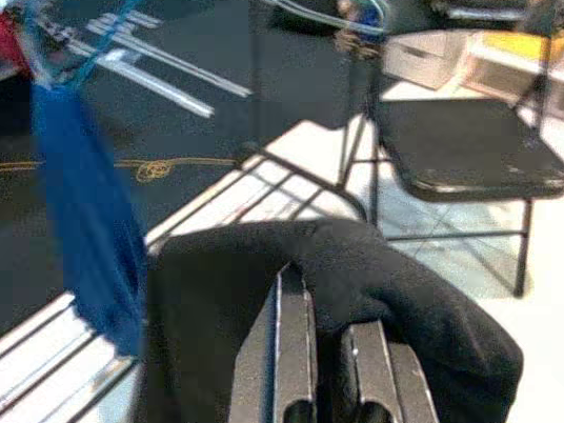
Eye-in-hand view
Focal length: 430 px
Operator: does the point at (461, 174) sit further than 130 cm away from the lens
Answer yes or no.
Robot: No.
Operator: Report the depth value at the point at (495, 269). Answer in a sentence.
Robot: From the look of it, the point at (495, 269) is 118.7 cm from the camera.
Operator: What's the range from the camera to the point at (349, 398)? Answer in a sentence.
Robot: The distance from the camera to the point at (349, 398) is 6.8 cm.
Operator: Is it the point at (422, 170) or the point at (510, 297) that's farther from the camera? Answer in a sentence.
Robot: Comparing the point at (510, 297) and the point at (422, 170), the more distant object is the point at (510, 297).
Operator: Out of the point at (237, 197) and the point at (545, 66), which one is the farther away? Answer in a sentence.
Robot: Depth comparison of the point at (237, 197) and the point at (545, 66): the farther is the point at (237, 197).
